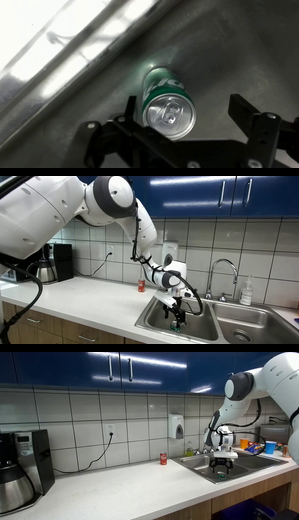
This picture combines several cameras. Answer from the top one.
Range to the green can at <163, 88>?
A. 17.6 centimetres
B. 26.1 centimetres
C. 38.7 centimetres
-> A. 17.6 centimetres
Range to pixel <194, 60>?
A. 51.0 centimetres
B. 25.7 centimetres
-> B. 25.7 centimetres
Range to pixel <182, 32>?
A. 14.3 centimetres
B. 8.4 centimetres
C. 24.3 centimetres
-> C. 24.3 centimetres
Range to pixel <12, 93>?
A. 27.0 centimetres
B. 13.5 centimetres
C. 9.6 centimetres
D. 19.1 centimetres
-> B. 13.5 centimetres
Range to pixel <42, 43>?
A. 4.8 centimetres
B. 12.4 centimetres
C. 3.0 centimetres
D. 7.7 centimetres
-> B. 12.4 centimetres
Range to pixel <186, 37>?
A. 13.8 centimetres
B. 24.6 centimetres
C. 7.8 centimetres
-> B. 24.6 centimetres
